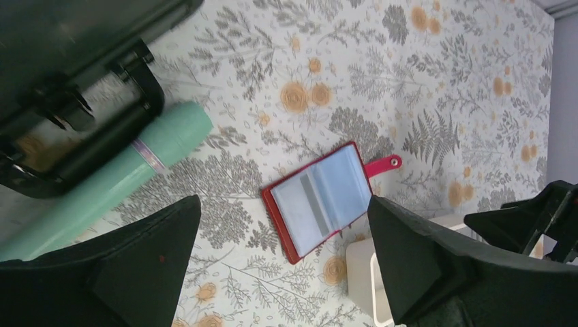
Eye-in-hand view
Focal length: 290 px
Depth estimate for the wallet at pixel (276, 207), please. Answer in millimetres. The camera is 350 millimetres from the wallet at pixel (276, 207).
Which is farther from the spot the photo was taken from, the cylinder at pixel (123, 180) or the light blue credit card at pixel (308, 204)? Looks like the light blue credit card.
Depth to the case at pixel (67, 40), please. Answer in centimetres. Depth: 17.0 centimetres.
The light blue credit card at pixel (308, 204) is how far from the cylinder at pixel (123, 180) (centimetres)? About 20.7 centimetres, straight-line.
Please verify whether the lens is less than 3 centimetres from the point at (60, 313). No.
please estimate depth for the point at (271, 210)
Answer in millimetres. Estimated at 347 millimetres.
